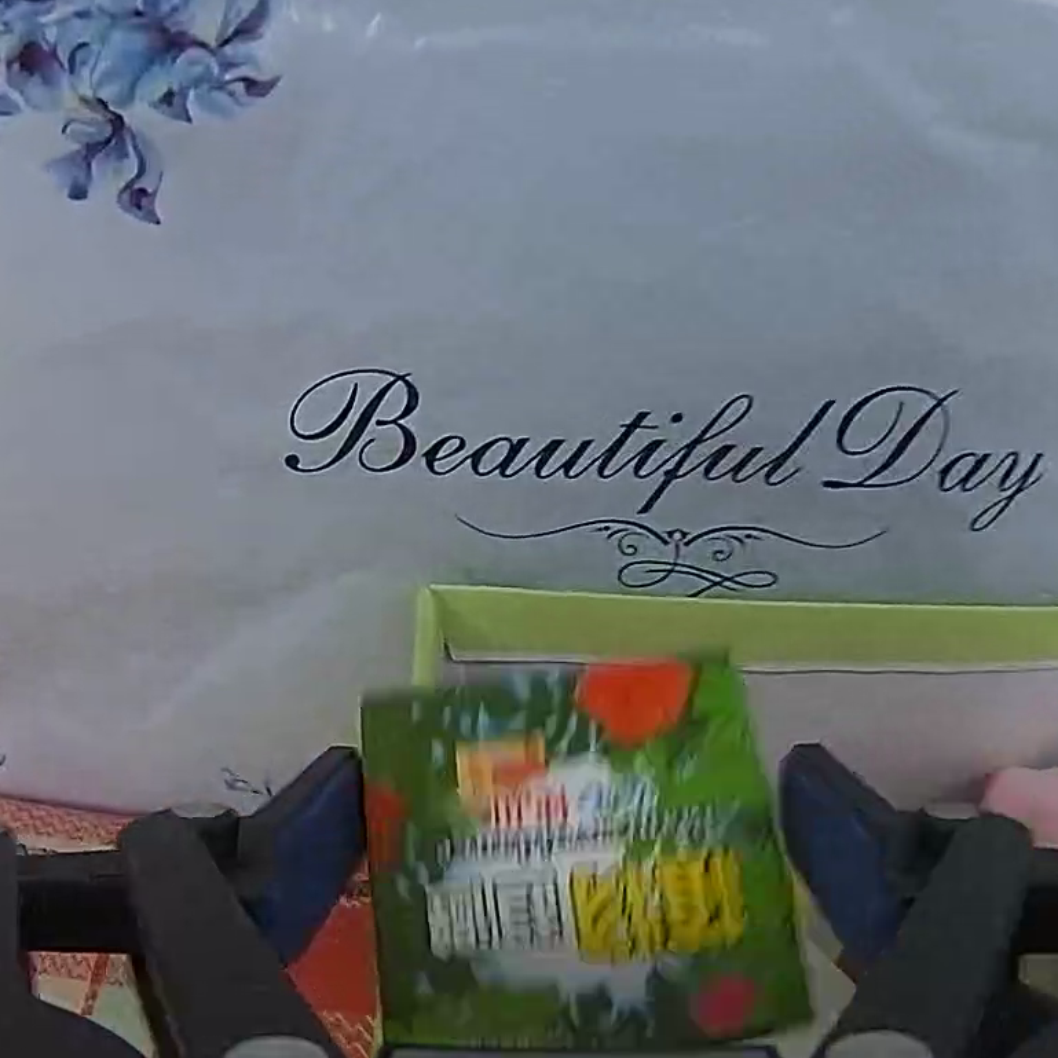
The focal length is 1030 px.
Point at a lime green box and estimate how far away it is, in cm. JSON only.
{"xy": [929, 699], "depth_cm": 25.2}
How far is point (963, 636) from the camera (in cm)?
24.1
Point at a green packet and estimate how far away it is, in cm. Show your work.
Location: (577, 872)
Endpoints: (370, 878), (779, 844)
Apparent size = √((779 - 370)² + (878 - 844)²) = 410 px
Physical size ≈ 5.4 cm
Distance = focal length × physical size / apparent size = 1030 × 5.4 / 410 = 13.6 cm
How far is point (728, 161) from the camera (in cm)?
18.4
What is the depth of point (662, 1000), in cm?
11.8
